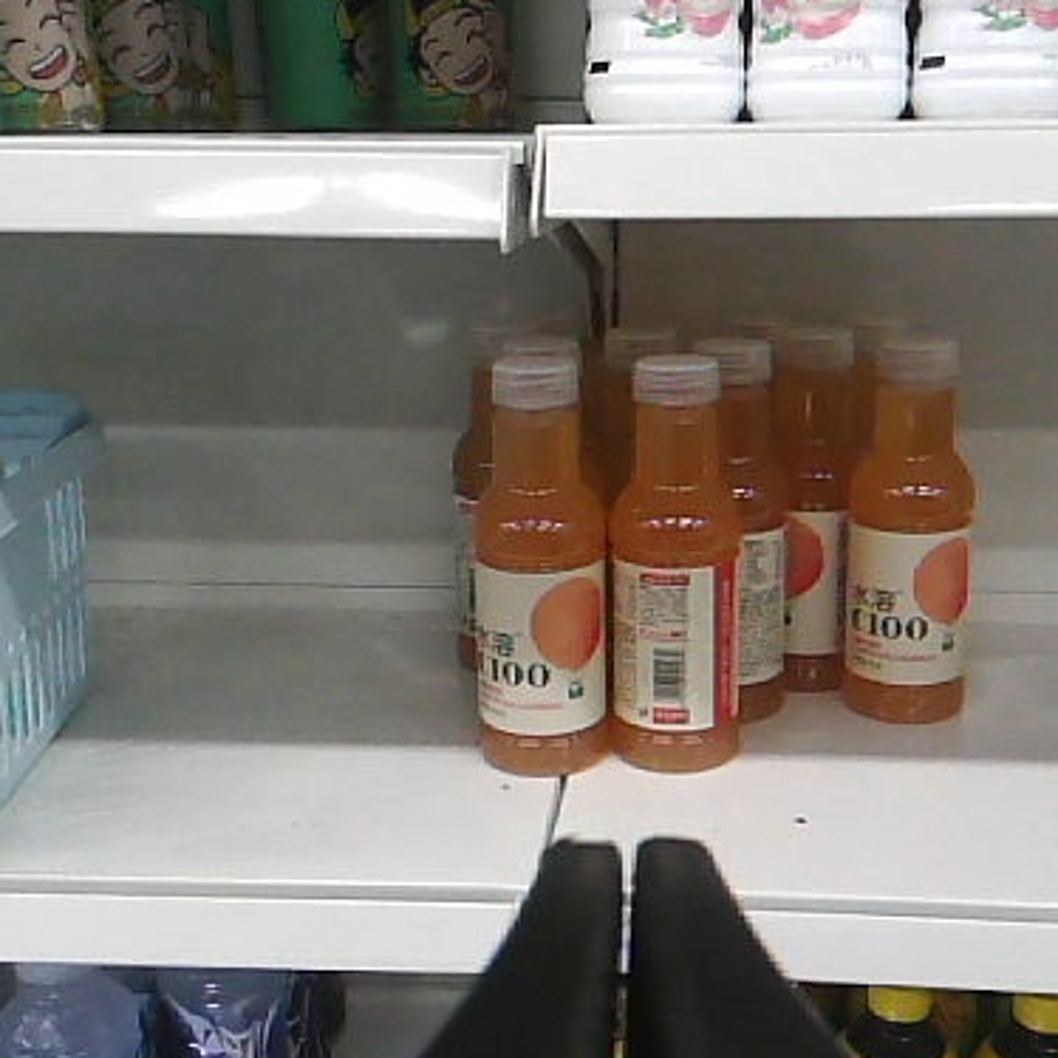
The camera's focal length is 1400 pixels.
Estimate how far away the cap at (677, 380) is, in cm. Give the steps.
Real size ≈ 3.8 cm
Edges: (635, 380), (719, 380)
Apparent size = 719 − 635 = 84 px
Depth = focal length × real size / apparent size = 1400 × 3.8 / 84 = 63.3 cm
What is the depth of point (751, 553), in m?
0.696
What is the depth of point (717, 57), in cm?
54.4
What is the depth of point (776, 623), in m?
0.728
